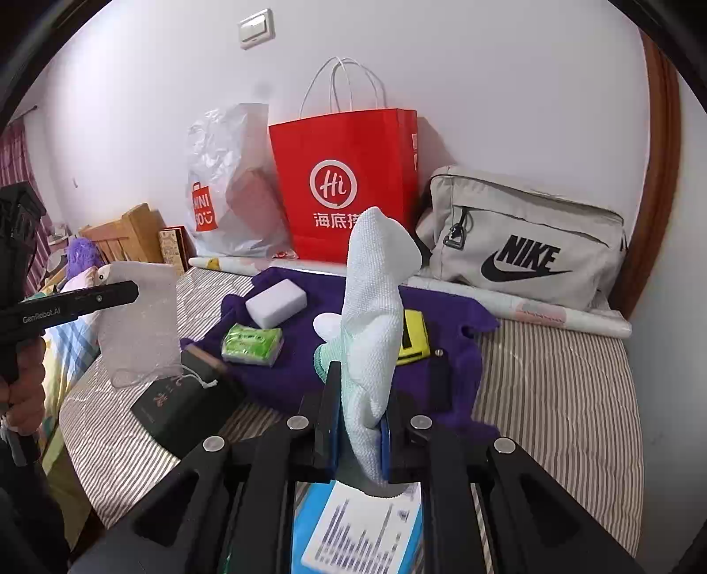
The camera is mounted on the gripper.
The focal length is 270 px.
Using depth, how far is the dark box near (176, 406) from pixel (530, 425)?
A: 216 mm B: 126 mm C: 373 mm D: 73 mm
C

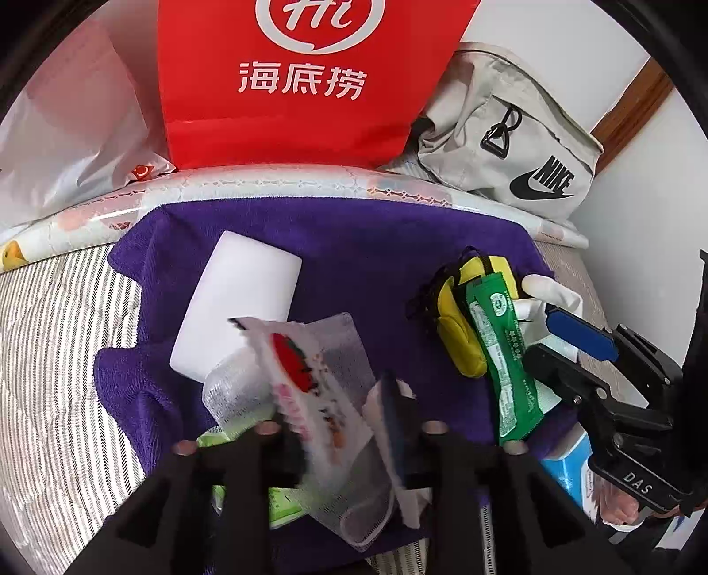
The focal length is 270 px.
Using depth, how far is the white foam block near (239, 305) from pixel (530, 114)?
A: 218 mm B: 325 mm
B

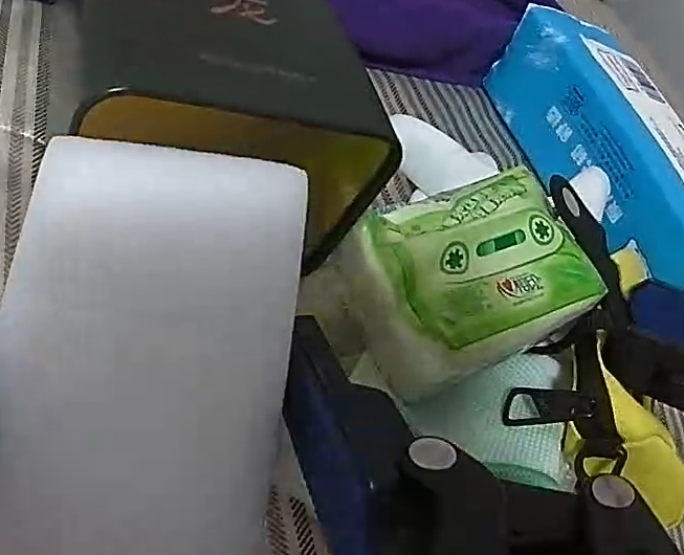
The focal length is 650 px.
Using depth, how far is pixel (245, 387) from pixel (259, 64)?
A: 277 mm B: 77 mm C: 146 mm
B

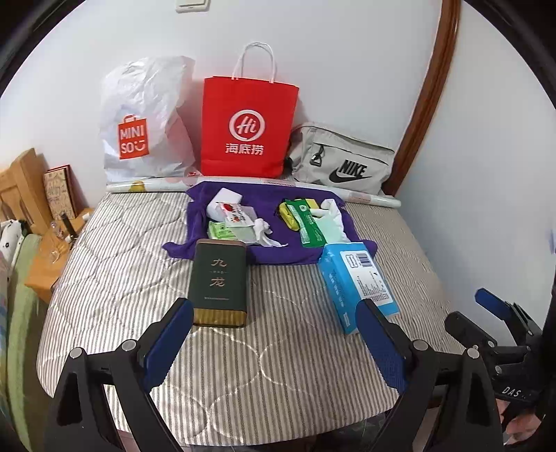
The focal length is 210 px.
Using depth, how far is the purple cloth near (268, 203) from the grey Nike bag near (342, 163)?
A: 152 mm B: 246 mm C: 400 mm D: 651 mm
B

